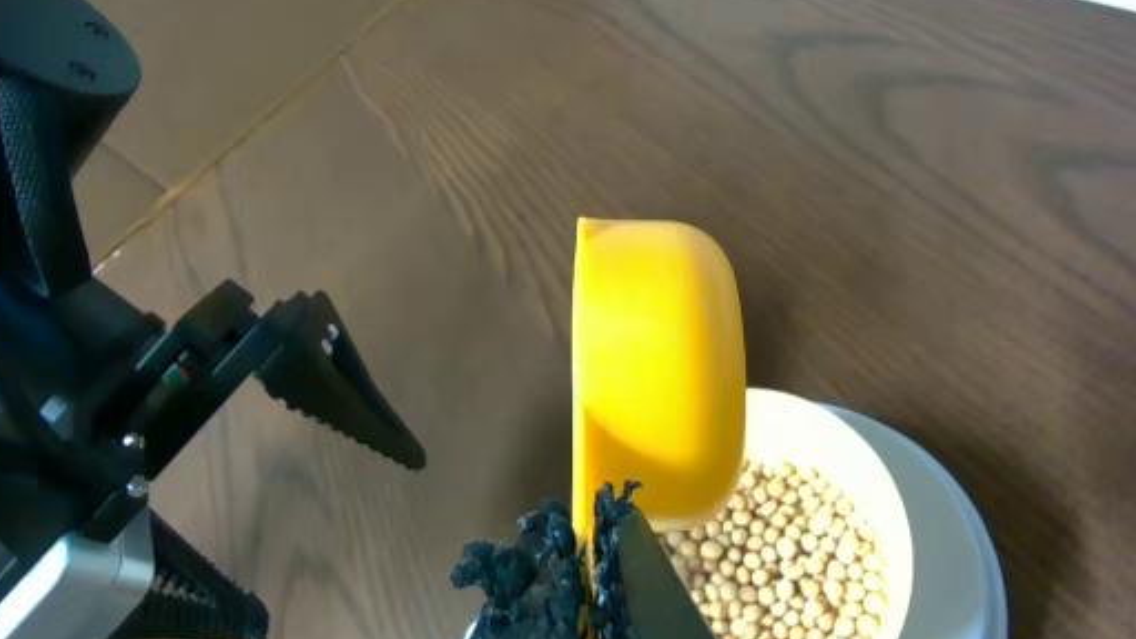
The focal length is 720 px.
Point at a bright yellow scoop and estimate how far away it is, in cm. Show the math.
Pixel: (655, 316)
Edge pixels: (658, 222), (658, 526)
Apparent size = 526 - 222 = 304 px
Real size: about 5.2 cm
Distance from the camera = focal length * real size / apparent size = 720 * 5.2 / 304 = 12.3 cm
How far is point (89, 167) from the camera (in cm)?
79.9
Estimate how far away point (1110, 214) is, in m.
0.328
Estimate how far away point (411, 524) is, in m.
0.422
